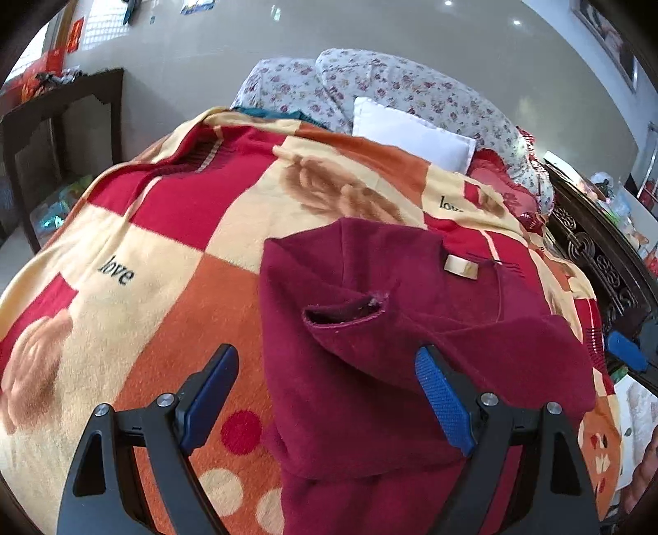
The distance from the camera to the red cushion located at (x=506, y=181) exceeds that to the beige neck label located at (x=462, y=266) by 44.6 cm.
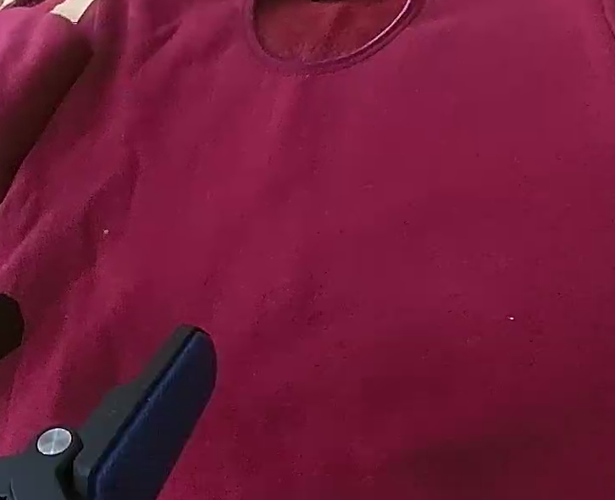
The distance from the camera to the surface at (x=531, y=488) exceeds that to the surface at (x=137, y=402) by 4.7 cm.
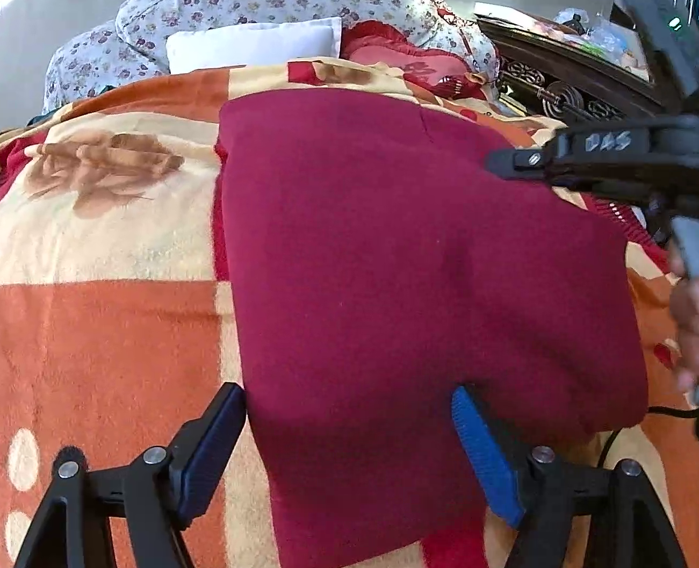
The distance from the camera to the white pillow located at (x=255, y=44) exceeds that to the dark red garment located at (x=405, y=270) by 42.9 cm.
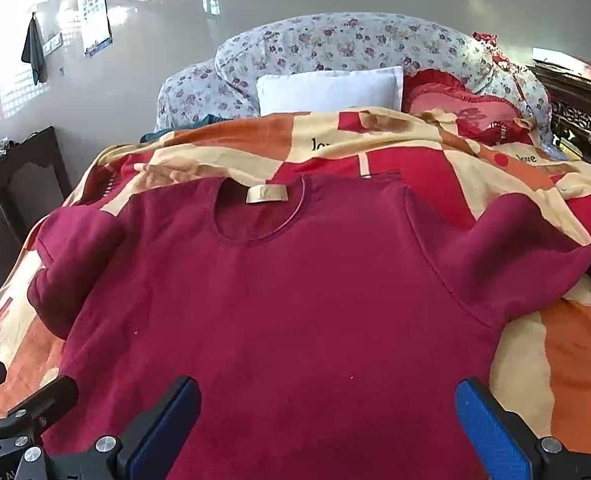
The distance from the camera to the plain white pillow located at (x=329, y=90) exceeds that to the surface at (x=239, y=419) by 58.5 cm.
